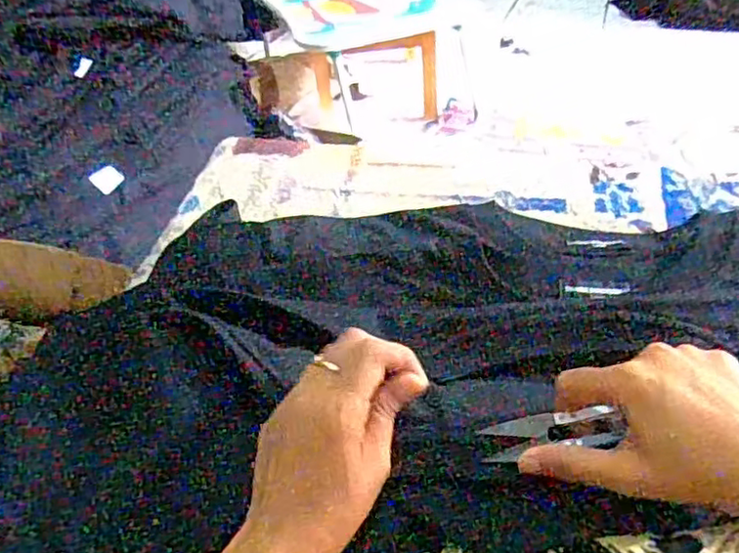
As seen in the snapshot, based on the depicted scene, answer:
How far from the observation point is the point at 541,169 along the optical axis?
22.04 inches

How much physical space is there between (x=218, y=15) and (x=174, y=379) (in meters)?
0.784

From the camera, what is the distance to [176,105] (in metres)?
0.974

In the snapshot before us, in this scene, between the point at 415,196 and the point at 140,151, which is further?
the point at 140,151

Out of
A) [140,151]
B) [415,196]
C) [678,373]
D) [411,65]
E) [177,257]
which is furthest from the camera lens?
[411,65]

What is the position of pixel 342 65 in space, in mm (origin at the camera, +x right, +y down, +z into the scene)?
(-67, -545, 1651)

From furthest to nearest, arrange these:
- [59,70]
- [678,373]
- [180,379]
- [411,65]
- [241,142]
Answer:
[411,65] → [59,70] → [241,142] → [180,379] → [678,373]

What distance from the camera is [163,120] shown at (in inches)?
37.48

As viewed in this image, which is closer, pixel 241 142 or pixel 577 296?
pixel 577 296

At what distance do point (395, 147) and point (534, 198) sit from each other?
0.859m

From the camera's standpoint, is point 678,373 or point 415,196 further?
point 415,196

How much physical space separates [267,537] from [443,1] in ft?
4.165

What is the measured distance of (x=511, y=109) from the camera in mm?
1390

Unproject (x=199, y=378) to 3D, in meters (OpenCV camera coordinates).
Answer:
(-0.107, 0.064, 0.417)

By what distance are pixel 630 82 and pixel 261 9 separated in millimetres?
872

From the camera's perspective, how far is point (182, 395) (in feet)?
1.348

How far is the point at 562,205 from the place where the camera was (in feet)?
1.729

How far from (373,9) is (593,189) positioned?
36.39 inches

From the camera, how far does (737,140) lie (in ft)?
4.225

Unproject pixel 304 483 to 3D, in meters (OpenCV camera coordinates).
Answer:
(-0.032, 0.103, 0.326)

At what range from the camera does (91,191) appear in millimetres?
852

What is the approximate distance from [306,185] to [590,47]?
1.395m

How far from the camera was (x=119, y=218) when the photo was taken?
88.1cm
